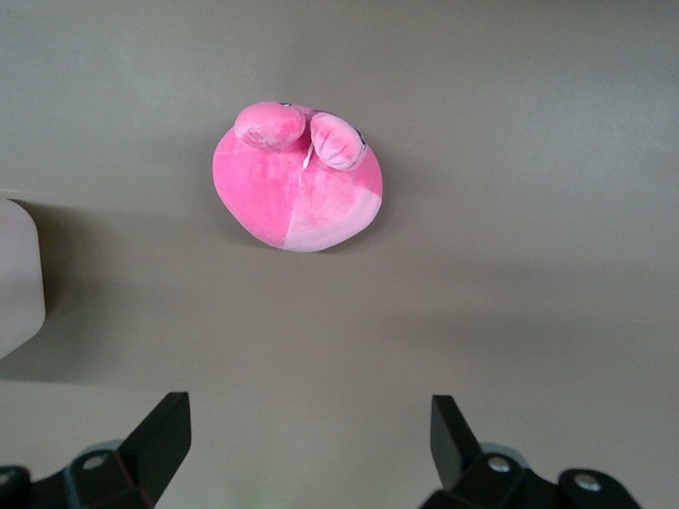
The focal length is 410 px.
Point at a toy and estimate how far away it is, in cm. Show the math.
Location: (298, 175)
Endpoints: (231, 129), (365, 226)
Size in pixels = √((365 − 231)² + (226 − 129)²) = 165 px
Actual size ≈ 16.4 cm
Distance from the camera = focal length × actual size ÷ size in pixels = 410 × 16.4 ÷ 165 = 40.8 cm
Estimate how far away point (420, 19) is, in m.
0.478
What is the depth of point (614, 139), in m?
0.509
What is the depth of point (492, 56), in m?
0.487
